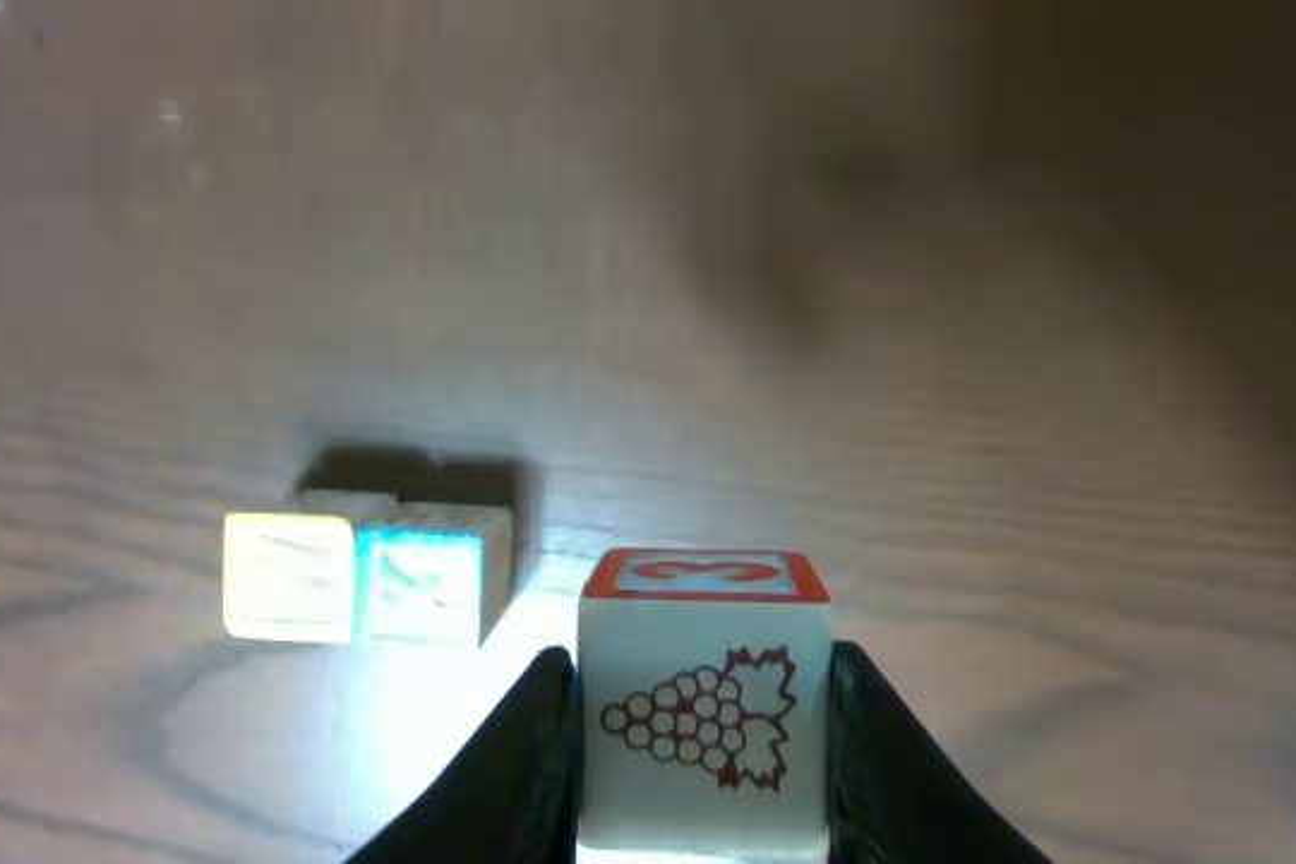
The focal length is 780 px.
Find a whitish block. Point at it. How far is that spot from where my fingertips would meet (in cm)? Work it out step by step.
Where the fingertips would meet: at (687, 714), depth: about 9.5 cm
Whitish block: at (704, 622), depth: about 8.7 cm
Forward = object depth - fingertip depth = 8.7 - 9.5 = -0.8 cm
Right of the fingertips: about 0.2 cm
Down from the fingertips: about -1.3 cm
Total distance = sqrt(forward^2 + right^2 + down^2) = sqrt((-0.8)^2 + 0.2^2 + (-1.3)^2) = 1.5 cm
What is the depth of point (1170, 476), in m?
0.208
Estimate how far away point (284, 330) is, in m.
0.206
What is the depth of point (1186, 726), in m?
0.215
